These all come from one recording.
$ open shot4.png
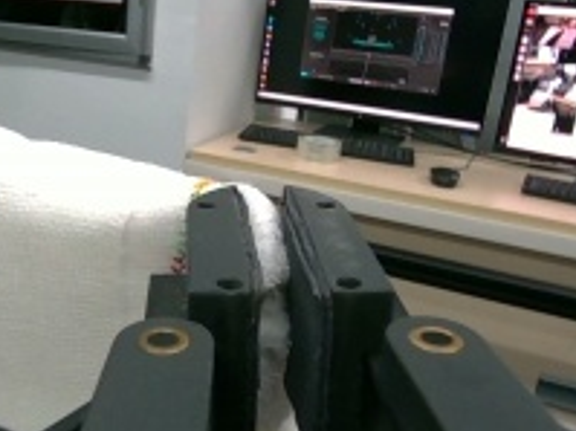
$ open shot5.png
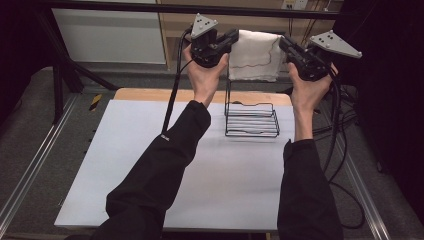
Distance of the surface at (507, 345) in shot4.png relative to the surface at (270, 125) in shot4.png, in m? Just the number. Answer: 0.83
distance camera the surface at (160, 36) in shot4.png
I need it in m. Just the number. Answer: 1.37
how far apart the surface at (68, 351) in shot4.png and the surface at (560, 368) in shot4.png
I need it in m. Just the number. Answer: 1.35
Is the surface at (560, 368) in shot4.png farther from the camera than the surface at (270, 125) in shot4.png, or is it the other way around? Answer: surface at (270, 125) in shot4.png
